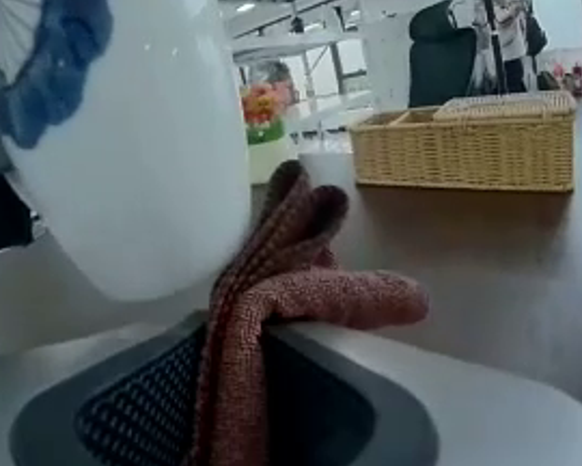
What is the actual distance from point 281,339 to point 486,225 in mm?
320

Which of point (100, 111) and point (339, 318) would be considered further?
point (339, 318)

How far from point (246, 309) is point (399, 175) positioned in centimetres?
41.7

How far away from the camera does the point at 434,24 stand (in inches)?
47.42

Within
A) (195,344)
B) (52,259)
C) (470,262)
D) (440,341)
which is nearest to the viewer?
(195,344)

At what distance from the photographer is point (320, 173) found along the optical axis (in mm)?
597

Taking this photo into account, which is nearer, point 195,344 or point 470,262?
point 195,344

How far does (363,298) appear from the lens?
11.1cm

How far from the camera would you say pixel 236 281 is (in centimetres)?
10.2

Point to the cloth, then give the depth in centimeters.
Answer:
[238, 415], 9.8 centimeters

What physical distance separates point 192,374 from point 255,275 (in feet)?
0.12

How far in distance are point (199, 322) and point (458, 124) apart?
0.40 metres

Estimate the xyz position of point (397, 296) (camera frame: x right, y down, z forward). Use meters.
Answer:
(0.037, 0.023, 0.116)

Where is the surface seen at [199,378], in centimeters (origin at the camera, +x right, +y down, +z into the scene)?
(-2.7, 4.6, 9.8)

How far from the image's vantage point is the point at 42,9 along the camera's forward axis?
0.167 feet

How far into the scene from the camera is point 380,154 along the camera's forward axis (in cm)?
46.8

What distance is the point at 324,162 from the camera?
651 mm

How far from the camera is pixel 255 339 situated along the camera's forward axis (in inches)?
3.85
